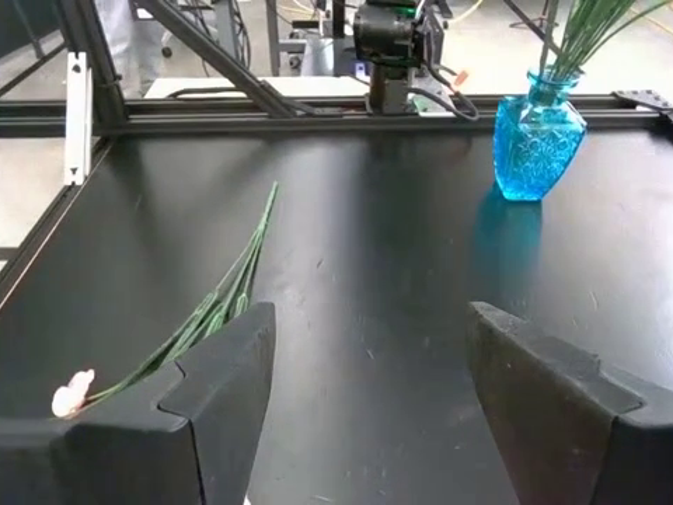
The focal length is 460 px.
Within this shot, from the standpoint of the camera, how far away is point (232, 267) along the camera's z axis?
403mm

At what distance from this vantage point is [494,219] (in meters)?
0.454

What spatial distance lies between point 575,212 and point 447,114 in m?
0.211

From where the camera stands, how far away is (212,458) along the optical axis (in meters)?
0.067

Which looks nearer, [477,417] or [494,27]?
[477,417]

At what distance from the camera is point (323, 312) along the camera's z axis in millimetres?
366

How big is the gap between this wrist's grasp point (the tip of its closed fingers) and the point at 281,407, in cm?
21.9

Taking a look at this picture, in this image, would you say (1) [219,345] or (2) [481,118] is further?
(2) [481,118]

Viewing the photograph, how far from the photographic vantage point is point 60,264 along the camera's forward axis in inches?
16.06

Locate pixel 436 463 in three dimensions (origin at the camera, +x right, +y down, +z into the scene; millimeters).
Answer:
(61, 129, 277)

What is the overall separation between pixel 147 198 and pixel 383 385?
32.3 centimetres

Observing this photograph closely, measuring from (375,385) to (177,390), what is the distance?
0.876 ft

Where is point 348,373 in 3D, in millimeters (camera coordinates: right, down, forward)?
(8, 86, 324)

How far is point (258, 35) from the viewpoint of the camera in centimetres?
294.2

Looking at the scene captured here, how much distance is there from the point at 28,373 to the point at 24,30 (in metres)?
3.941

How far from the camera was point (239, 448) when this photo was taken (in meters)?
0.078

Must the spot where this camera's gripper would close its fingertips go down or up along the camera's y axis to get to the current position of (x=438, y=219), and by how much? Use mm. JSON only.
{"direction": "up", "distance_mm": 51}

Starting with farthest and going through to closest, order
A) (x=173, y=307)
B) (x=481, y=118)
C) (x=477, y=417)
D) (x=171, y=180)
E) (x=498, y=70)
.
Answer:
(x=498, y=70) > (x=481, y=118) > (x=171, y=180) > (x=173, y=307) > (x=477, y=417)

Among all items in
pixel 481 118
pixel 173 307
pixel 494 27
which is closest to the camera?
pixel 173 307

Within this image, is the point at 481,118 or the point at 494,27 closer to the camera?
the point at 481,118

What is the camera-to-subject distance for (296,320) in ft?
1.178

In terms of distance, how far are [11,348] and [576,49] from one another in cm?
50.6

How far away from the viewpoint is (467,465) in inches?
10.89

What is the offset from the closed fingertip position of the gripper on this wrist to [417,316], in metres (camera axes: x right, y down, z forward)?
(0.053, 0.033, 0.253)

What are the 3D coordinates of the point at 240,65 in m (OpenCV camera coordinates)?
(-0.119, -0.232, 0.560)

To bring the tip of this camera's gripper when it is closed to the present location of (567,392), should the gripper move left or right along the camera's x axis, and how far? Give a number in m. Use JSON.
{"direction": "right", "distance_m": 0.023}

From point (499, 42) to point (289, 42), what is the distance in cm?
151.8
